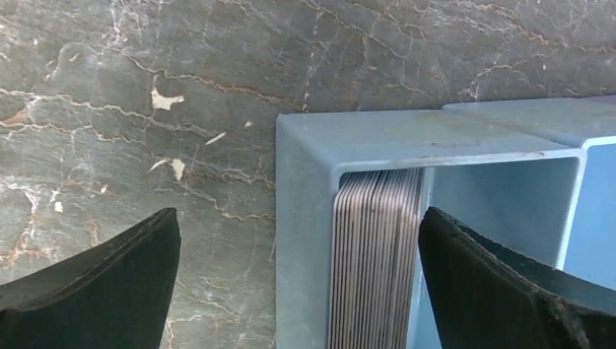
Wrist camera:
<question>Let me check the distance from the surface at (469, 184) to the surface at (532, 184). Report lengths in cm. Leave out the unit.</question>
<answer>2.8</answer>
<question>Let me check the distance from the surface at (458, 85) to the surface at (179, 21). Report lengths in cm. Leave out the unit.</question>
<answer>11.6</answer>
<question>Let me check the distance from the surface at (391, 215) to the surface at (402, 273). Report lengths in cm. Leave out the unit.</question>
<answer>2.2</answer>
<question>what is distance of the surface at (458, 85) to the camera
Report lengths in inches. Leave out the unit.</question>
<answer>7.4</answer>
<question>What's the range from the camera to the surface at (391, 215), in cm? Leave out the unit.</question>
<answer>13.7</answer>
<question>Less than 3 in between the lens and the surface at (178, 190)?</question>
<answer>no</answer>
